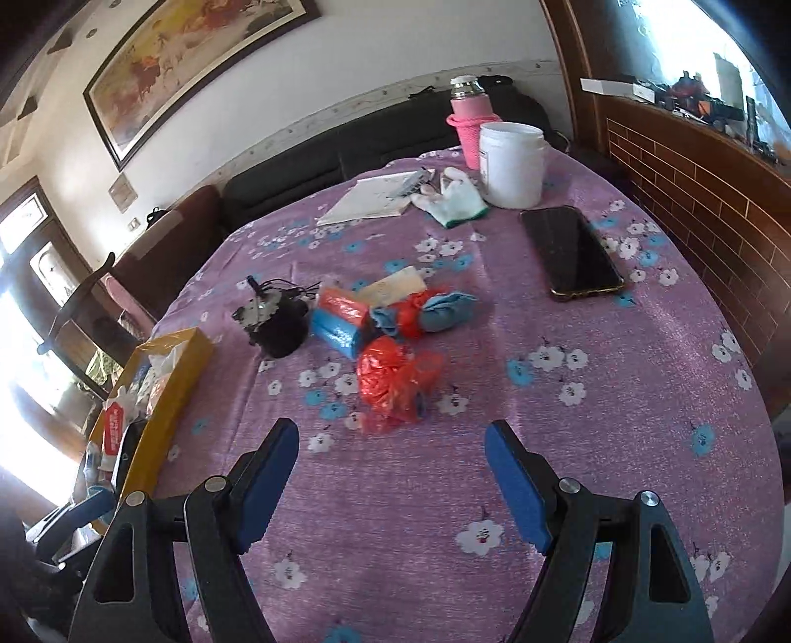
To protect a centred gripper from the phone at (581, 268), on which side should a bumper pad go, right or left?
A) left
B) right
B
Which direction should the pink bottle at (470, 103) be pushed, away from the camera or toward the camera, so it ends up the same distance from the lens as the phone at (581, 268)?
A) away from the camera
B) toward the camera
B
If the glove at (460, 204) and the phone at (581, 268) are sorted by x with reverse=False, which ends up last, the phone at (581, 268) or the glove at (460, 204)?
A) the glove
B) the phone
B
